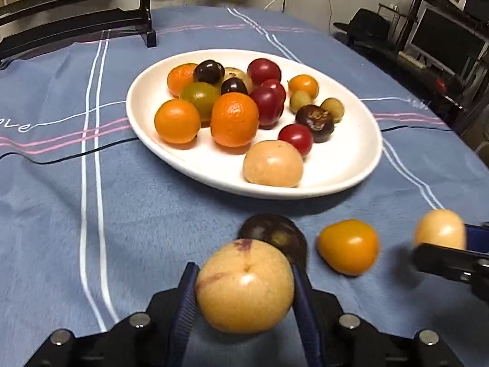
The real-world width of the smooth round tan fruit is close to 4 cm.
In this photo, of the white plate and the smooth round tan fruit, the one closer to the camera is the smooth round tan fruit.
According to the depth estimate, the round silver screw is 8 cm from the camera.
